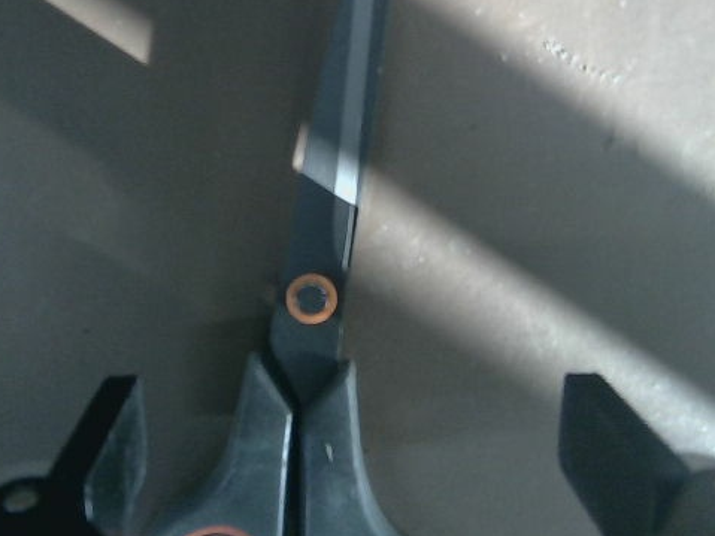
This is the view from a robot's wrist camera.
To point the jaws dead-on at the scissors, how much should they move horizontally and vertically in the gripper's frame, in inches?
left 0.6 inches; down 0.6 inches

What distance is the scissors from the camera at?
A. 2.7 inches B. 5.7 inches C. 12.3 inches
B

